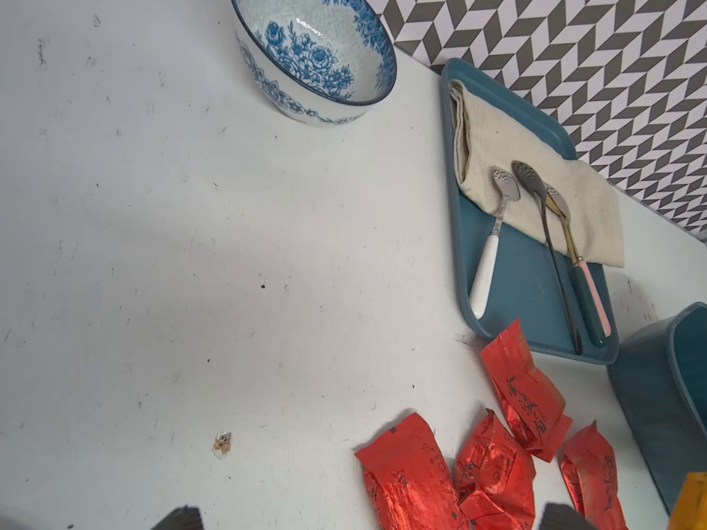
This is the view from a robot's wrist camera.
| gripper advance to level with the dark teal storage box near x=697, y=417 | 18.7 cm |
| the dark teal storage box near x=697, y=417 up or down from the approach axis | down |
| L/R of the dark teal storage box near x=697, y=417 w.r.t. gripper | right |
